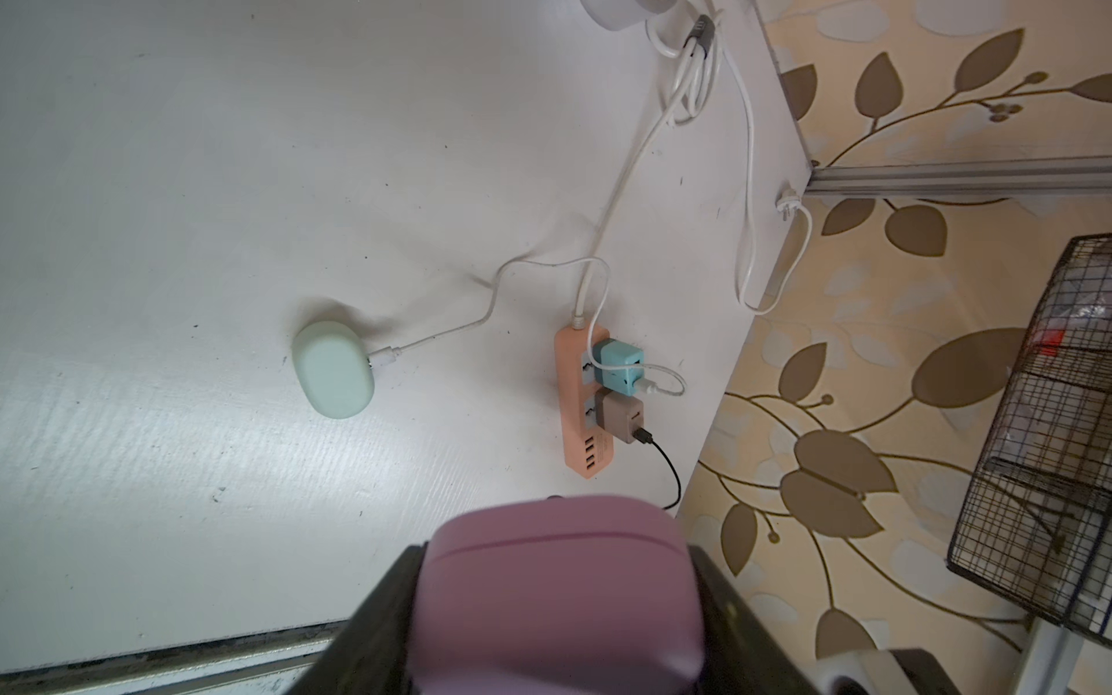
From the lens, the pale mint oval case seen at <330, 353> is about 0.24 meters away.
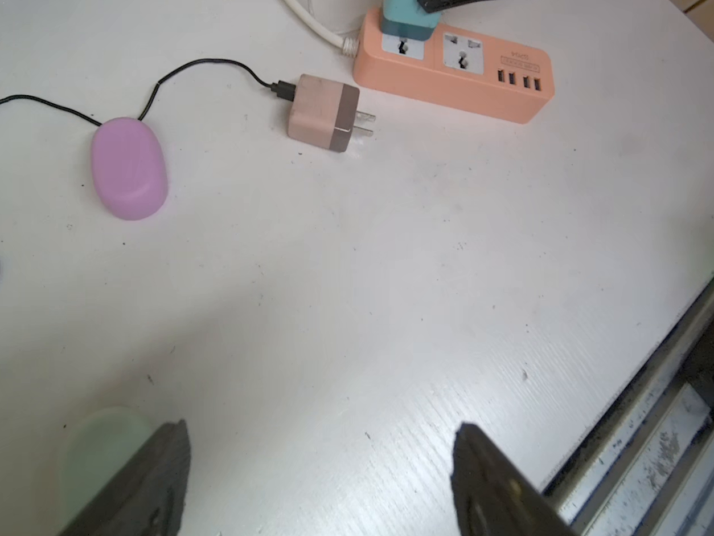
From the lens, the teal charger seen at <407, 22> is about 0.28 meters away.
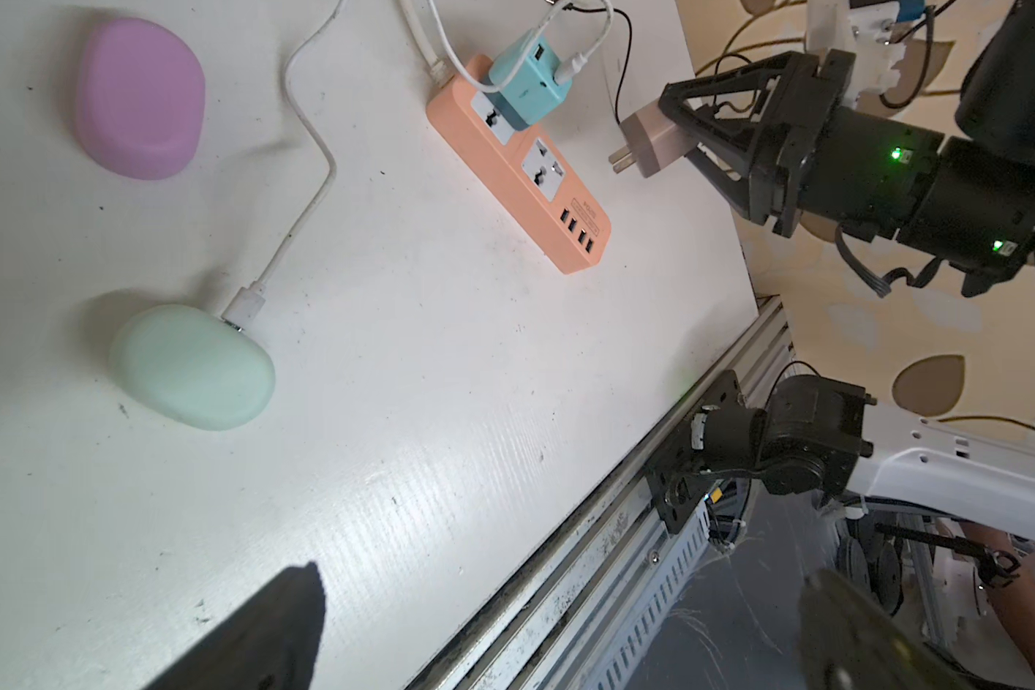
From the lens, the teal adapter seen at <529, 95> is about 0.31 meters away.
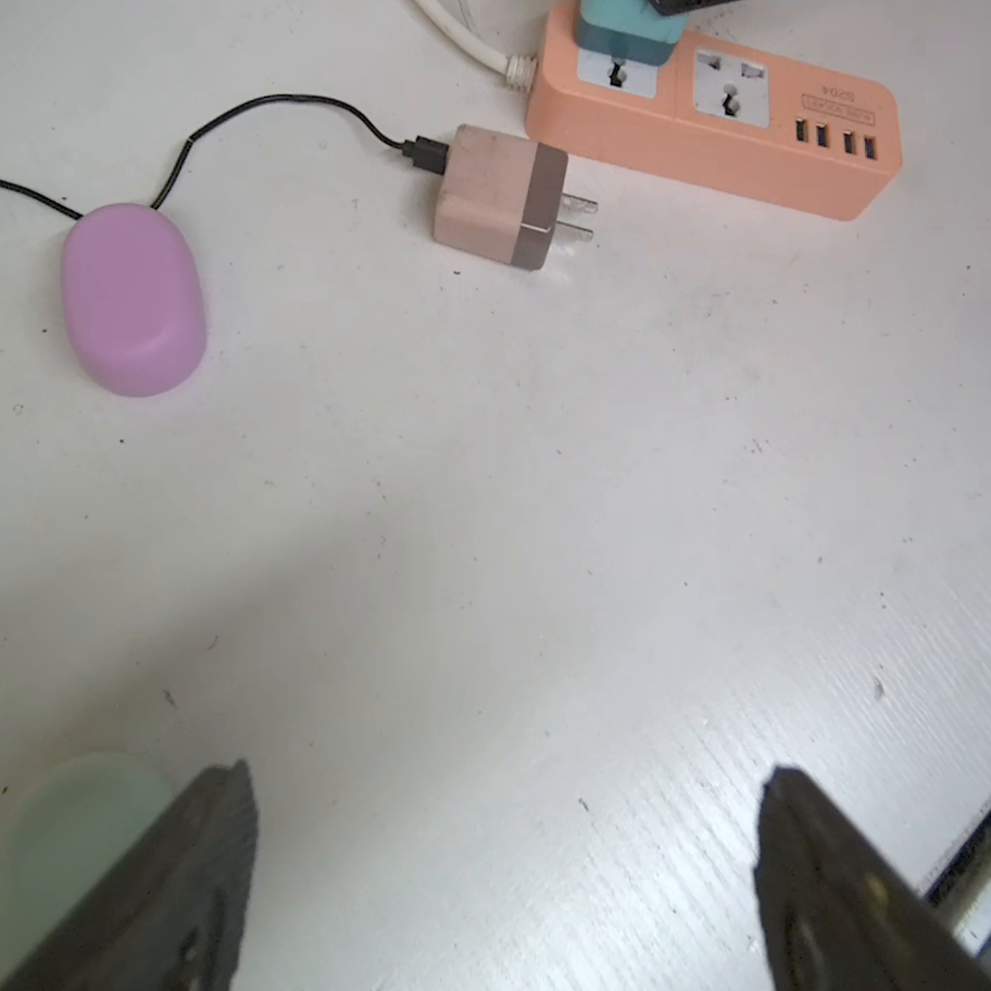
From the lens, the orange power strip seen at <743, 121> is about 0.30 meters away.
